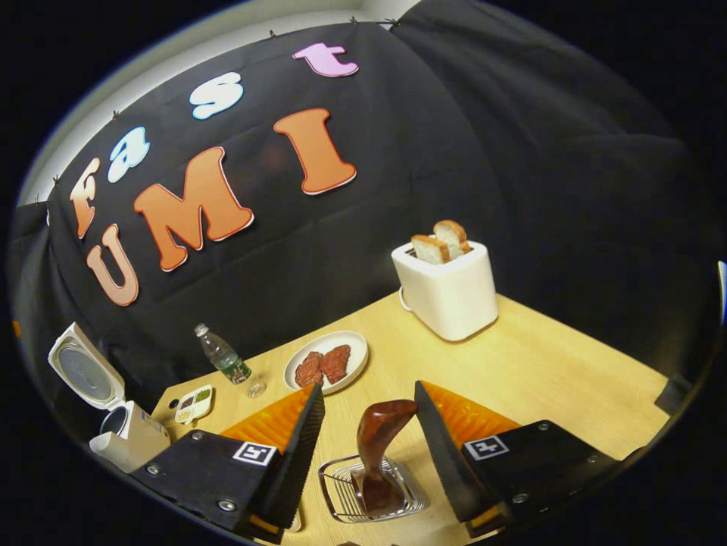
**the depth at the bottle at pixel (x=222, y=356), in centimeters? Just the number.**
42.1

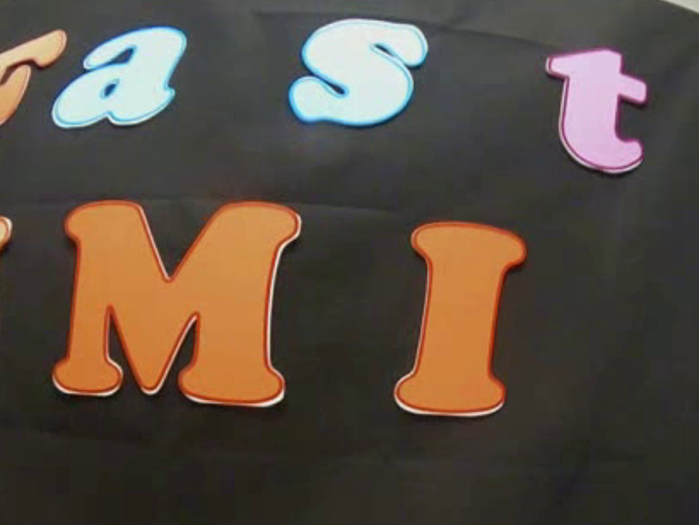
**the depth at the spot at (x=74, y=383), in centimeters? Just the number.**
73.7

